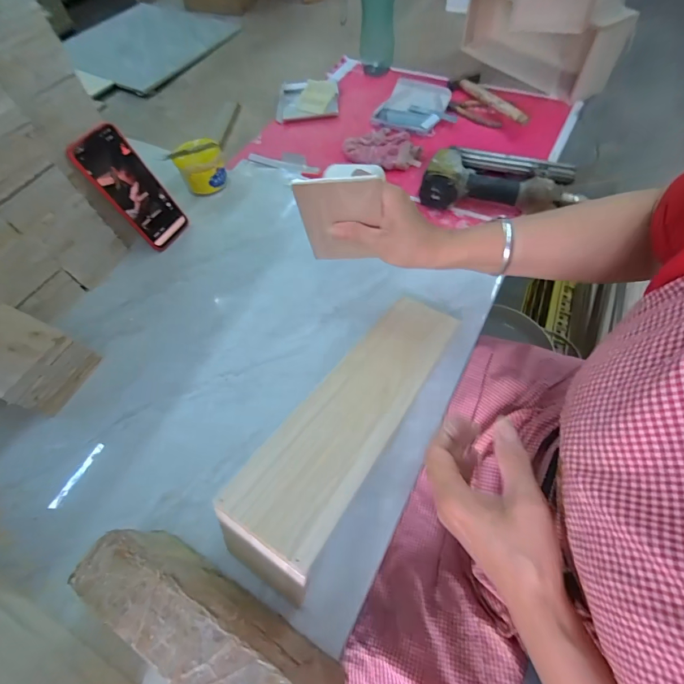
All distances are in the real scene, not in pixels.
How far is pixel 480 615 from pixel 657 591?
28.0cm

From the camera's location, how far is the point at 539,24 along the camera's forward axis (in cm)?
61.9

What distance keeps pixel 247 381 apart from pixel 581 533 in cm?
35.7

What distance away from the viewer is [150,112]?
869 millimetres

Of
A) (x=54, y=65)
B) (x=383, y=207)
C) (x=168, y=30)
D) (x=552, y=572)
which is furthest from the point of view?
(x=168, y=30)

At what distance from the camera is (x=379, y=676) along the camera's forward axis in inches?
15.82

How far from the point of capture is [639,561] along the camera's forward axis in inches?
7.26

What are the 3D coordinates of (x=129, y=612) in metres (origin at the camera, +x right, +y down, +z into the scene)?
(-0.148, 0.188, 0.249)

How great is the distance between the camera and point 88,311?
518mm

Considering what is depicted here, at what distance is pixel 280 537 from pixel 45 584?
273mm

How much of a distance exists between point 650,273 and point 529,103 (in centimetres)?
60.5

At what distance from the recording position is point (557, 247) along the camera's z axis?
35.3cm

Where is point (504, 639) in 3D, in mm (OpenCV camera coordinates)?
(166, 304, 366)

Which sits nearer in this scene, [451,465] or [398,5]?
[451,465]

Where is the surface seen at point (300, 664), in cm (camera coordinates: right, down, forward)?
(-3.0, 23.0, 25.5)

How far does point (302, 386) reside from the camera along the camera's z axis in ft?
1.458

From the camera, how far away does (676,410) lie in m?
0.188

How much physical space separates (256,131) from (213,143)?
220mm

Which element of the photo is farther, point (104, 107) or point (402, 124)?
point (104, 107)

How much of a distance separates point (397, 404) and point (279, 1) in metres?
1.402

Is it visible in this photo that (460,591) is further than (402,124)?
No

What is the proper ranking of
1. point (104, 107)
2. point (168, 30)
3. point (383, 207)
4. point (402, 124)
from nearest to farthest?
point (383, 207), point (402, 124), point (104, 107), point (168, 30)

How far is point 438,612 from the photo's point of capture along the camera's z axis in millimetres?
420
